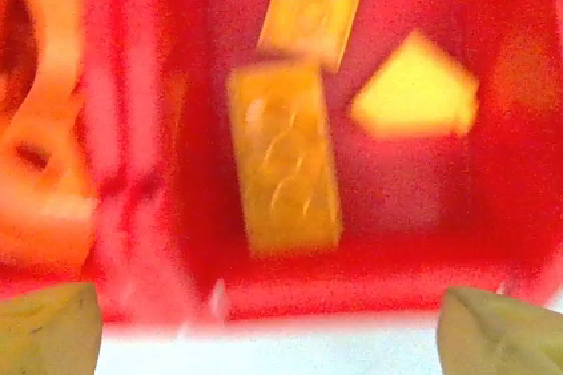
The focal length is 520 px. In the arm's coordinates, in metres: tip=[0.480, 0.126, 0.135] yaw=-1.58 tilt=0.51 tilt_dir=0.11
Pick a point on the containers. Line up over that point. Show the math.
Containers: at (125, 72)
Where the gripper would land: (286, 228)
Gap right in the image ≈ -0.040 m
Gap up in the image ≈ 0.049 m
Image right, in the arm's axes = (cos(yaw), sin(yaw)) = (cos(-1.58), sin(-1.58)) = (-0.009, -1.000)
Image up, in the arm's axes = (-sin(yaw), cos(yaw)) = (1.000, -0.009)
Move = gap right × image right + gap up × image up = -0.040 × (-0.009, -1.000) + 0.049 × (1.000, -0.009) = (0.049, 0.040) m
Goal = tip + move = (0.480, 0.126) + (0.049, 0.040) = (0.529, 0.166) m
Length of the move = √(0.049² + 0.040²) = 0.063 m
Lined up before moving (within 0.02 m)? 0.063 ≥ 0.02, so no
